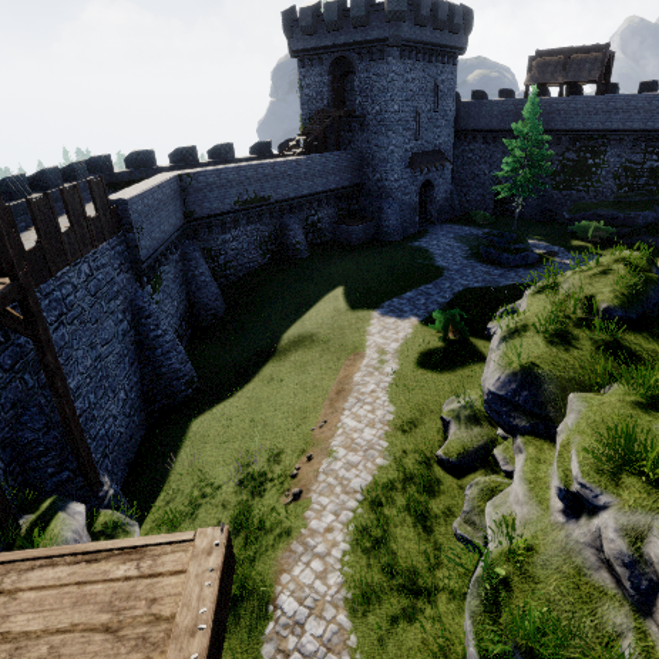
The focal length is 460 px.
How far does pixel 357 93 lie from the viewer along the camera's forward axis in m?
34.7

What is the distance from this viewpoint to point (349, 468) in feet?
43.5

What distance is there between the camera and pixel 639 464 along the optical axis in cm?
615

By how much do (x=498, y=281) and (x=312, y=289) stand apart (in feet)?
36.0

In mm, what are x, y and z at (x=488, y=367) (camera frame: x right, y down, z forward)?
(3903, 927, 10871)

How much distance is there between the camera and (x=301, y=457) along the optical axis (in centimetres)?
1477

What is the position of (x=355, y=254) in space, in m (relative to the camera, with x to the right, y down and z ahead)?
(1.98, -5.63, 33.61)

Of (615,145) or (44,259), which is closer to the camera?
(44,259)

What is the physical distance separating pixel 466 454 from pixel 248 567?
21.0 feet

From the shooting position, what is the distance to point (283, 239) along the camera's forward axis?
32921mm

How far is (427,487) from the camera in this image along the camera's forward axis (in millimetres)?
12358

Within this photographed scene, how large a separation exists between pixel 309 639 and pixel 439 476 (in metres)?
5.31

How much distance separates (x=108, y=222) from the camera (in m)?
17.6

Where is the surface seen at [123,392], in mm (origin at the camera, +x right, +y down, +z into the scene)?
(-7786, 2358, 17968)

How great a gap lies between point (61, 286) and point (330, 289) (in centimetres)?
1564

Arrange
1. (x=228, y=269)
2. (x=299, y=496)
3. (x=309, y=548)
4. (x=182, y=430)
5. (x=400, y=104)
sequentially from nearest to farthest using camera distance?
(x=309, y=548) → (x=299, y=496) → (x=182, y=430) → (x=228, y=269) → (x=400, y=104)

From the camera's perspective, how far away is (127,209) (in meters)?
18.5

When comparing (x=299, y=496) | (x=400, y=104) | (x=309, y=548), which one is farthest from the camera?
(x=400, y=104)

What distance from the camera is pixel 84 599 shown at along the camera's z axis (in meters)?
4.15

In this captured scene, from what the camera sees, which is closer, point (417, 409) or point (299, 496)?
point (299, 496)

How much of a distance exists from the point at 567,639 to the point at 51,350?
11.6m

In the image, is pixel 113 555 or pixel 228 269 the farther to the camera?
pixel 228 269

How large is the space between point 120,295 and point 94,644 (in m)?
16.2
